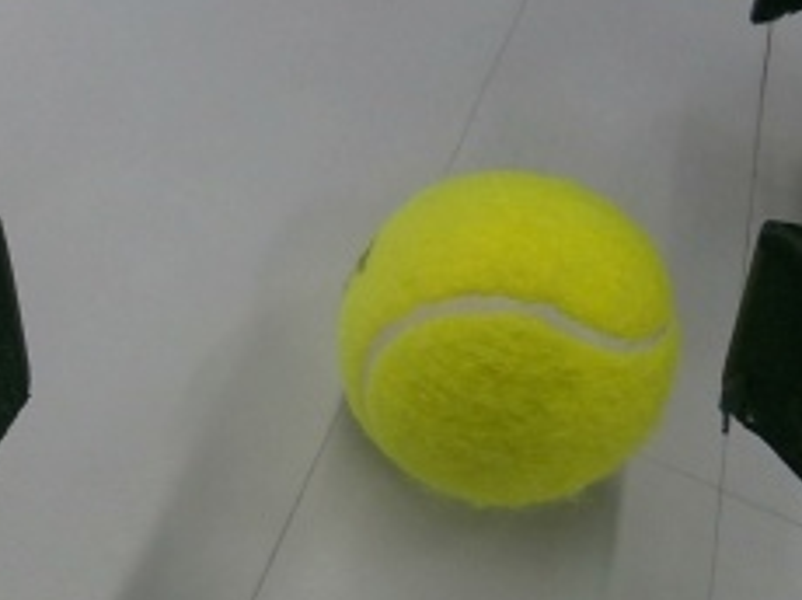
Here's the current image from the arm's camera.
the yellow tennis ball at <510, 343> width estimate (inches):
2.4
